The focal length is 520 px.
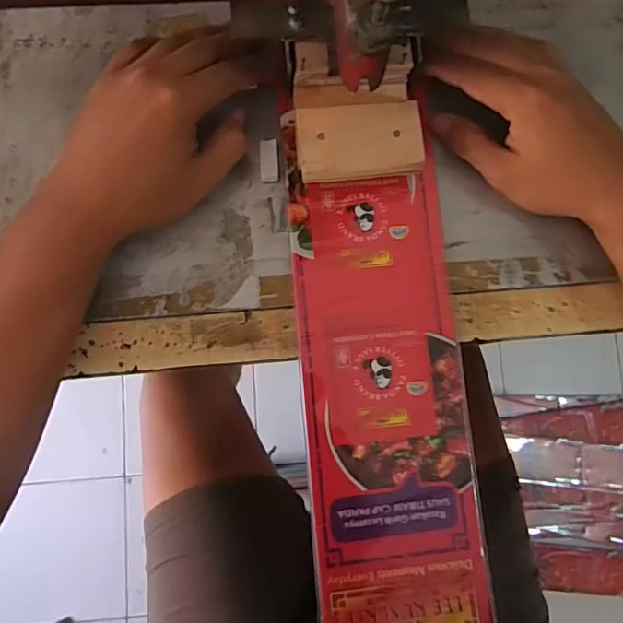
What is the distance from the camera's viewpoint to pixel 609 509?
1222 millimetres

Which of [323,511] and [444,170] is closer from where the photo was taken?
[323,511]

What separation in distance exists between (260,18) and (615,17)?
28.3cm

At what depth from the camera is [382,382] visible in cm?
34.7

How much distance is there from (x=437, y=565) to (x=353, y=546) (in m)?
0.06

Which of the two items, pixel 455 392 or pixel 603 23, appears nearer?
pixel 455 392

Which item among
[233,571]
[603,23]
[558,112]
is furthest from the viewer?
[233,571]

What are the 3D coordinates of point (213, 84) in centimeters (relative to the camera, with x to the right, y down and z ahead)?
(-6.1, -14.2, 32.5)

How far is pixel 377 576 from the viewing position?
12.93 inches

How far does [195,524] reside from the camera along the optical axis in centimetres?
58.2

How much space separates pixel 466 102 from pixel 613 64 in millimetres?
131

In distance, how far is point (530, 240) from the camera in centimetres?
37.0

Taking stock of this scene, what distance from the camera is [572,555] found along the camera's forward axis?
122.7cm

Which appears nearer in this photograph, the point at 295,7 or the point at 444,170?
the point at 295,7

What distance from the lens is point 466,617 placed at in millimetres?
326

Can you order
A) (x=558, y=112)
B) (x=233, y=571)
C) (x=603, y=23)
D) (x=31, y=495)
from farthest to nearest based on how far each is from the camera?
1. (x=31, y=495)
2. (x=233, y=571)
3. (x=603, y=23)
4. (x=558, y=112)

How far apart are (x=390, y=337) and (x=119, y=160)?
20.1 cm

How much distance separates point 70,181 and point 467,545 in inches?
12.87

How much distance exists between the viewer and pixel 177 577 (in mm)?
566

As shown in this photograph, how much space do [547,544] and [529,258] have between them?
1.12 meters

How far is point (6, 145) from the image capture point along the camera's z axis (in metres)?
0.36

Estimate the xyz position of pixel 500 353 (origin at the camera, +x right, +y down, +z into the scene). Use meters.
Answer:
(0.464, 0.103, 1.272)

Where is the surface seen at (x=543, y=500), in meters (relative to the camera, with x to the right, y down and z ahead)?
(0.548, 0.448, 1.228)
